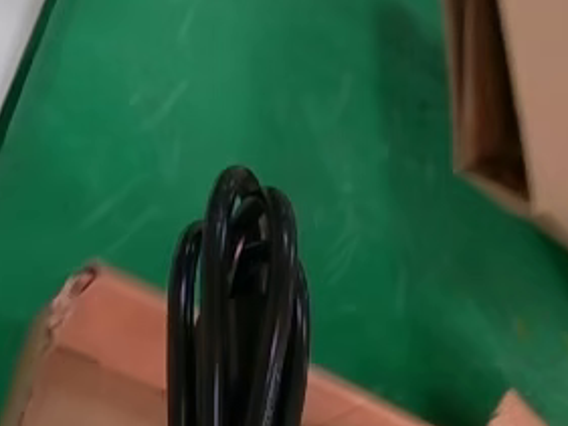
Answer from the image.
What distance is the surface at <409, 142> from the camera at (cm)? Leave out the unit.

56.4

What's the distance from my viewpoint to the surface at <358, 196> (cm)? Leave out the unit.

49.4

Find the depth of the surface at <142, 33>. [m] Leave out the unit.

0.448

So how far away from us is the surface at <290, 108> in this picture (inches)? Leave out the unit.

19.6

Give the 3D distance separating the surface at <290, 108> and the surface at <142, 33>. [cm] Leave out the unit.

10.4

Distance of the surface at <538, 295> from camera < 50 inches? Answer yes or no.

Yes.

